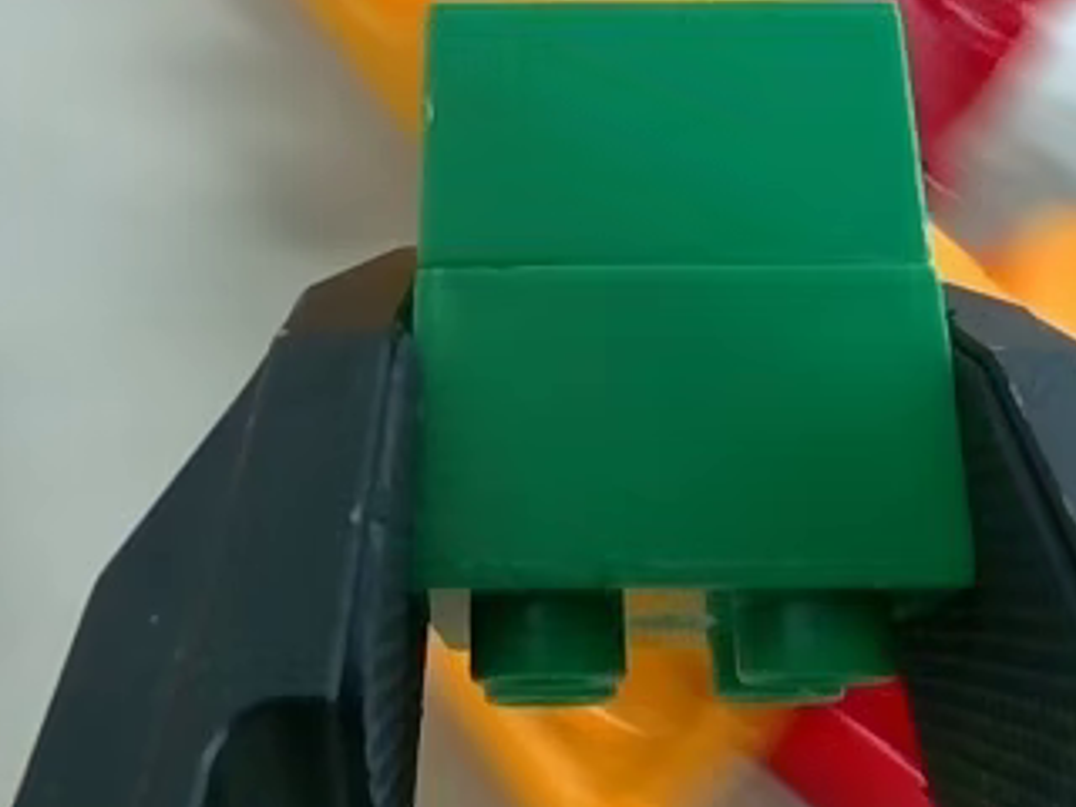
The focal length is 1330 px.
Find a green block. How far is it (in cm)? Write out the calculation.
Location: (600, 136)
Endpoints: (424, 135), (911, 132)
Apparent size = sqrt((911 - 424)^2 + (135 - 132)^2) = 487 px
Actual size: about 3.1 cm
Depth = focal length * actual size / apparent size = 1330 * 3.1 / 487 = 8.5 cm
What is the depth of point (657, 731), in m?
0.147
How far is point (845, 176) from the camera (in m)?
0.084
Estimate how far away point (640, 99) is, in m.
0.086
